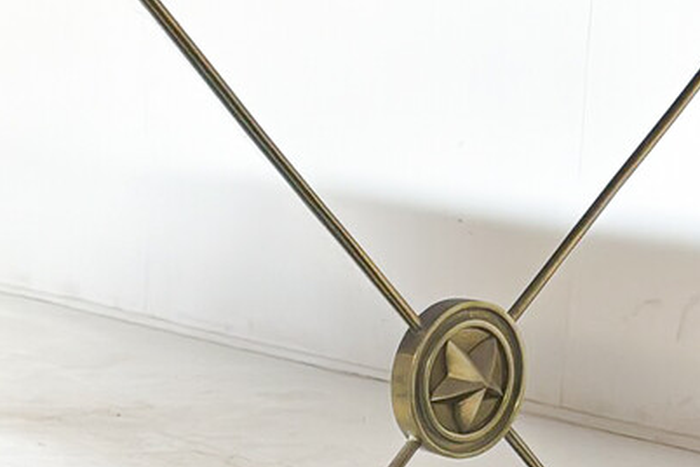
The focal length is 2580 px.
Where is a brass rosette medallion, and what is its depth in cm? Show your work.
Location: (460, 379)
Endpoints: (443, 455), (476, 300)
Size in the image = √((476 - 443)² + (455 - 300)²) = 158 px
Actual size ≈ 9.4 cm
Distance = focal length × actual size / size in the image = 2580 × 9.4 / 158 = 153.5 cm
